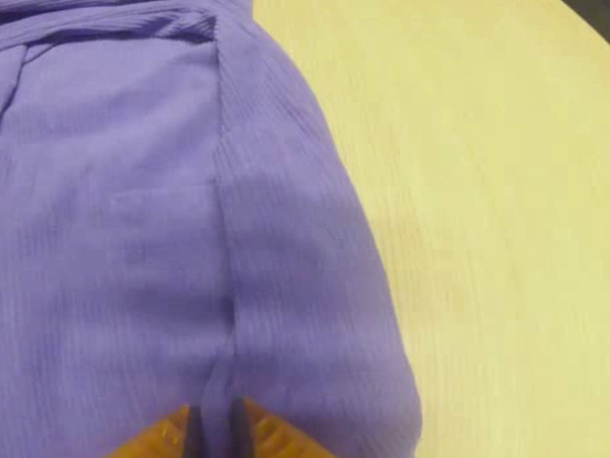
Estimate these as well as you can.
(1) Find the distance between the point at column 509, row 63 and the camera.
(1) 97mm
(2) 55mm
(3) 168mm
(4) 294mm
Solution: 4
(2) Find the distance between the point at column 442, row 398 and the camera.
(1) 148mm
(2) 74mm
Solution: 1
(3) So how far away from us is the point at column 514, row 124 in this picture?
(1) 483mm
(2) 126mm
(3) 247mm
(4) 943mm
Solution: 3
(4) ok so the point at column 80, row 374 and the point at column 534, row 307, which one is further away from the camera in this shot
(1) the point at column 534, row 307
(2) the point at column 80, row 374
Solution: 1
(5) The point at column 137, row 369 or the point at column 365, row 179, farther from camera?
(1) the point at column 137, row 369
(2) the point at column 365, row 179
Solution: 2
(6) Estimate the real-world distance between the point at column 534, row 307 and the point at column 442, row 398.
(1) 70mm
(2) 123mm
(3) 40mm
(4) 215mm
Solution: 1
